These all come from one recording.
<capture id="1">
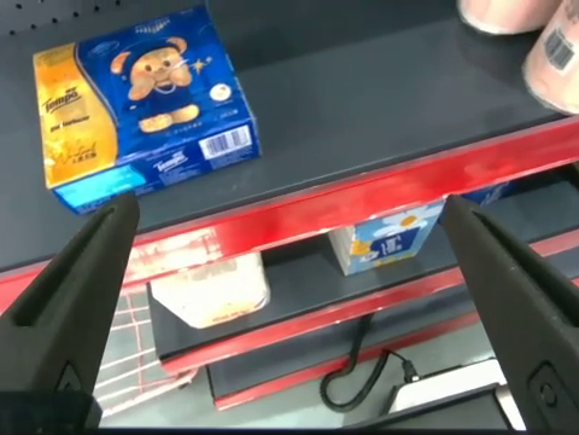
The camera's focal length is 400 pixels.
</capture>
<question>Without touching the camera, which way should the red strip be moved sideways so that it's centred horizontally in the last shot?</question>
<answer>left</answer>
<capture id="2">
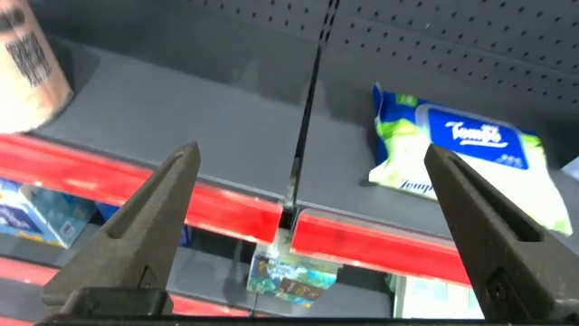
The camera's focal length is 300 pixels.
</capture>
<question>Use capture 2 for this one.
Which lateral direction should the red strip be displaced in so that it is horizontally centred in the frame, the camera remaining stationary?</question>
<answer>right</answer>
